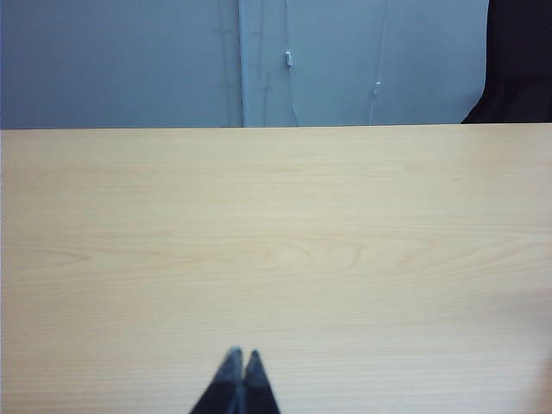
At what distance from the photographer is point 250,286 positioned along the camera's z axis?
34.9cm

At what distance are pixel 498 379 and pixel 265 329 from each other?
0.547ft

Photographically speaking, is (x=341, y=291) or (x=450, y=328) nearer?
(x=450, y=328)

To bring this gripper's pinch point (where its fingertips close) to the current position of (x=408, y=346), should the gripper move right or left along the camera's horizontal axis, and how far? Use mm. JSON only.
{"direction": "right", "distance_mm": 102}

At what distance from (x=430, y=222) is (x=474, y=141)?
0.301 metres

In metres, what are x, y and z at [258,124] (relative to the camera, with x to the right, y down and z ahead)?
(-0.132, -0.441, 2.068)

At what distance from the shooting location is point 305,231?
1.400ft

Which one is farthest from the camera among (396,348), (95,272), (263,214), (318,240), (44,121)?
(44,121)

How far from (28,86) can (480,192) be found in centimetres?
208.7

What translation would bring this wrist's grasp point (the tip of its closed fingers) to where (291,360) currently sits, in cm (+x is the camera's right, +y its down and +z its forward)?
(1.5, 7.1, 18.7)

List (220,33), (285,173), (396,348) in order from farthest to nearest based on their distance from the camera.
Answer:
(220,33)
(285,173)
(396,348)

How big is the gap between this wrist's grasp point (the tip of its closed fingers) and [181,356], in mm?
212

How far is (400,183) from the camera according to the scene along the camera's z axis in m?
0.529

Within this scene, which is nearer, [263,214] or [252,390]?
[252,390]

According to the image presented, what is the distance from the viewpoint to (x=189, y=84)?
193.7 cm

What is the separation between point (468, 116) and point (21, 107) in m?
2.132

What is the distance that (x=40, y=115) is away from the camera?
6.401 ft

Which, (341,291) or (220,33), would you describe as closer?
(341,291)

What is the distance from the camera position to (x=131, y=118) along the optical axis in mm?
1996

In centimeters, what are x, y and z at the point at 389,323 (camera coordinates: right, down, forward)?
(8.5, 9.2, 31.3)

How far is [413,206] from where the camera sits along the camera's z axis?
47.4 centimetres

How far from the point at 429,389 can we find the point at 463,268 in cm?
14.7

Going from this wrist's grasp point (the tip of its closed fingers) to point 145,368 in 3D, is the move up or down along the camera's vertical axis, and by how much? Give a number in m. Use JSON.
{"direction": "down", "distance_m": 0.075}

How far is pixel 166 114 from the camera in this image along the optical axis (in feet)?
6.561

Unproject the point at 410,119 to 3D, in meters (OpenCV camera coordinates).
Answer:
(0.672, -0.467, 2.067)

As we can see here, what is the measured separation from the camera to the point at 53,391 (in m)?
0.261

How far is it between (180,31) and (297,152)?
4.834 feet
